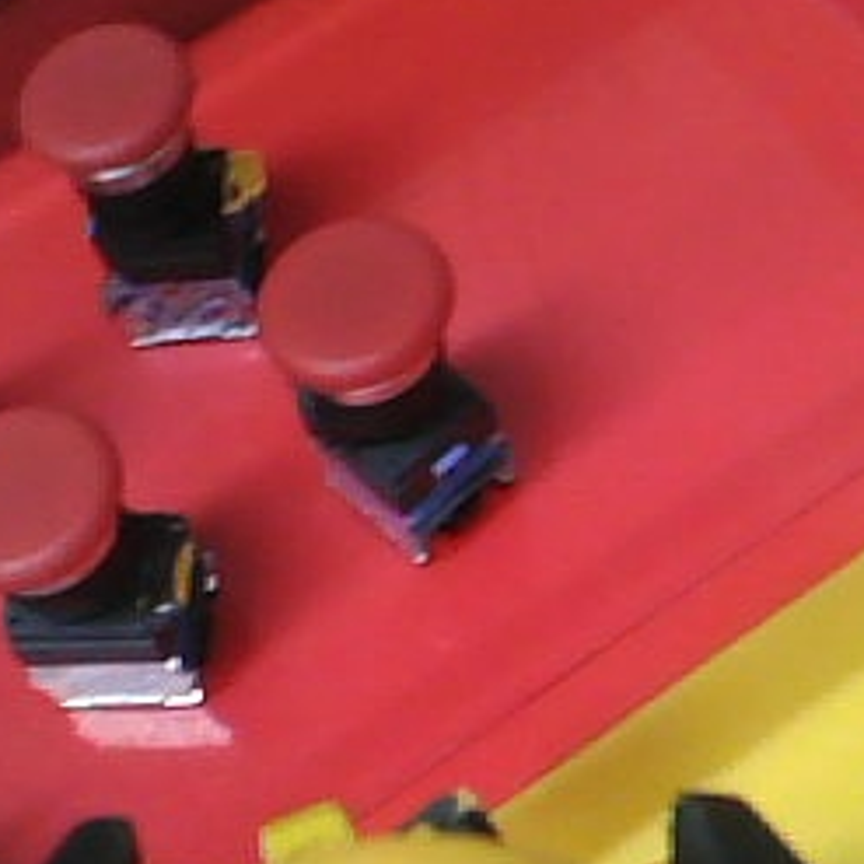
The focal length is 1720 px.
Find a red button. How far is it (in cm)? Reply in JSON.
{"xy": [26, 494], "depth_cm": 31.4}
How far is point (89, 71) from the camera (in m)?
0.362
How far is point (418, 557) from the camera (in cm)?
37.1
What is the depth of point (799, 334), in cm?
38.7
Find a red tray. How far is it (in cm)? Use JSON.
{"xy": [802, 197], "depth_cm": 40.5}
